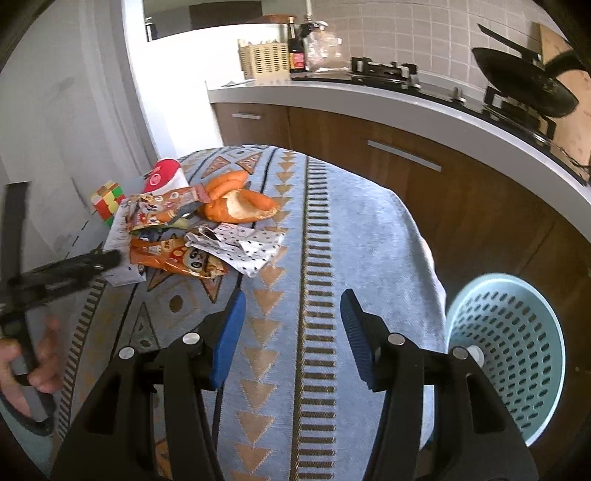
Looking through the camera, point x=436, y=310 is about 0.170 m away.
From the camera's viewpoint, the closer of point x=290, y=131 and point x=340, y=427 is point x=340, y=427.
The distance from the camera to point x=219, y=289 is 0.209 m.
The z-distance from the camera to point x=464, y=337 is 0.327 m.
